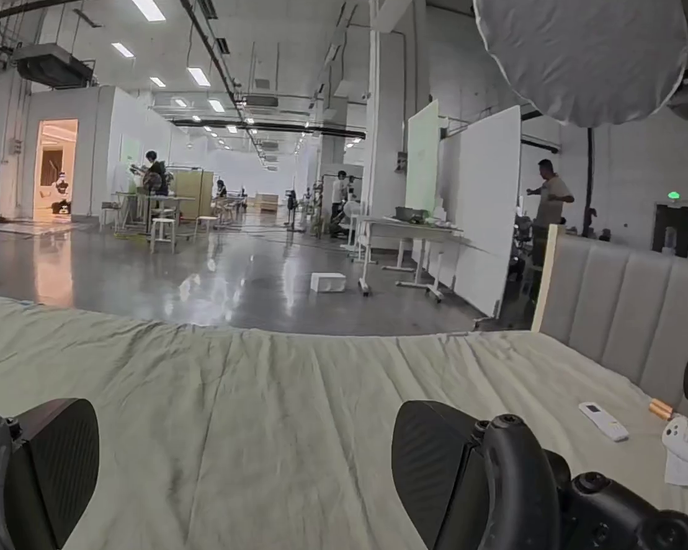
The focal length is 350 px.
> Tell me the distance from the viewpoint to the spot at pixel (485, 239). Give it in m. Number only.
3.11
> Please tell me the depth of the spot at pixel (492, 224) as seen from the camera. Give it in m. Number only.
2.98
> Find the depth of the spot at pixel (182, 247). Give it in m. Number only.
4.74
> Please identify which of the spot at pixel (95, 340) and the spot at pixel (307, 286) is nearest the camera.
spot at pixel (95, 340)
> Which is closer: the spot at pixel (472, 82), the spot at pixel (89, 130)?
spot at pixel (89, 130)
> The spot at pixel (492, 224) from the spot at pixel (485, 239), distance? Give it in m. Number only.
0.17
